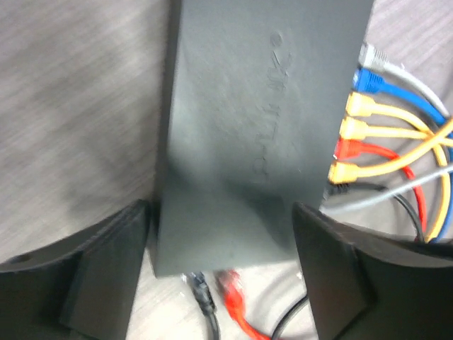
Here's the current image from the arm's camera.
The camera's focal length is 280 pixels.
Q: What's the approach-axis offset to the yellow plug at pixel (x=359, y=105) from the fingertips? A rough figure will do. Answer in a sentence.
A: To be level with the yellow plug at pixel (x=359, y=105), the gripper must still advance 6 cm.
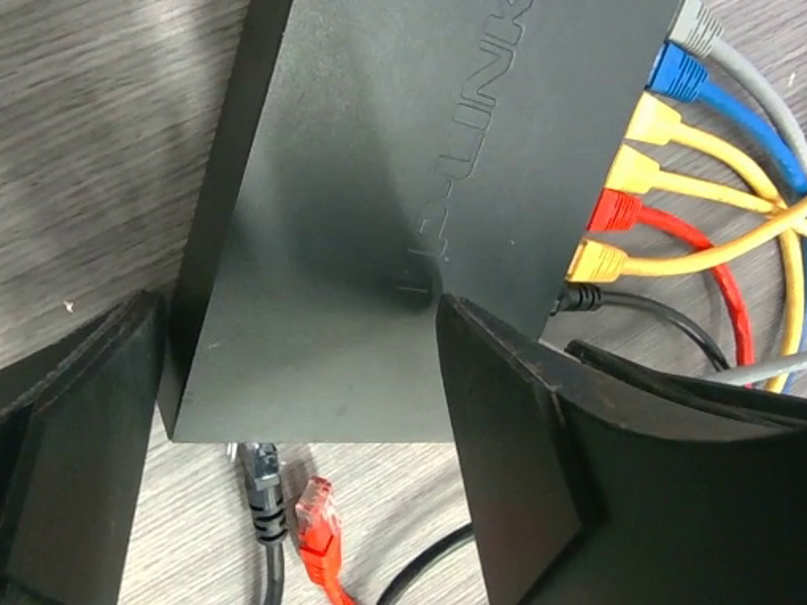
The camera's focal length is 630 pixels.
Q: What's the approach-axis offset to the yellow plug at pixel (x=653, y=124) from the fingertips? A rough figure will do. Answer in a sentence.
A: To be level with the yellow plug at pixel (x=653, y=124), the gripper must still advance 5 cm.
